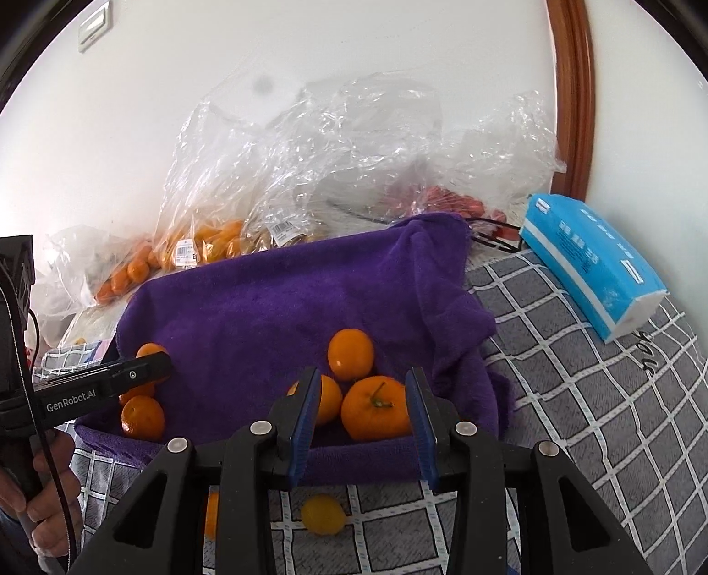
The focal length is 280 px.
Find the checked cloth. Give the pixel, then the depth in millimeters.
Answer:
(587, 404), 128 millimeters

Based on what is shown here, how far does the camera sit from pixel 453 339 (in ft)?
0.537

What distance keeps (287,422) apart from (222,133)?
0.349 metres

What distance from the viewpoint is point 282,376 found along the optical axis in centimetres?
19.7

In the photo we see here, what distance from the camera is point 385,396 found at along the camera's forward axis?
0.453ft

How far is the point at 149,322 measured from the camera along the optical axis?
260mm

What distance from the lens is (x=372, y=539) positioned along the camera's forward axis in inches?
4.16

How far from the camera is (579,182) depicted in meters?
0.369

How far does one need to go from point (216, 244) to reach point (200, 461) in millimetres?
318

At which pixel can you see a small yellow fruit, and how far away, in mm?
(322, 514), 110 mm

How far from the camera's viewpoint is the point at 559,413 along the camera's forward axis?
13.3 cm

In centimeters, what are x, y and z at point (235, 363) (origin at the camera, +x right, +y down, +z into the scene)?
(-9.9, 6.1, 21.3)

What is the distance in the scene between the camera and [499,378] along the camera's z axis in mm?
156

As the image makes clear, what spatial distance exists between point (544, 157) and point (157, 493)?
451 mm

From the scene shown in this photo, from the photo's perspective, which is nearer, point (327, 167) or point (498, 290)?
point (498, 290)

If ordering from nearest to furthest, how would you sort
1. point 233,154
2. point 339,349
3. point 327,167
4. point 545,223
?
point 339,349, point 545,223, point 327,167, point 233,154

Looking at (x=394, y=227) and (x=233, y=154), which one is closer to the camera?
(x=394, y=227)

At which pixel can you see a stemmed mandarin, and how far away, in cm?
(375, 414), 13.3 cm

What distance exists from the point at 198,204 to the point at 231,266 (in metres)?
0.134

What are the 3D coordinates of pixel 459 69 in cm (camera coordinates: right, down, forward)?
(15.4, -33.2, 31.0)

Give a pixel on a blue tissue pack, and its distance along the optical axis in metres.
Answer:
(592, 271), 0.171 metres
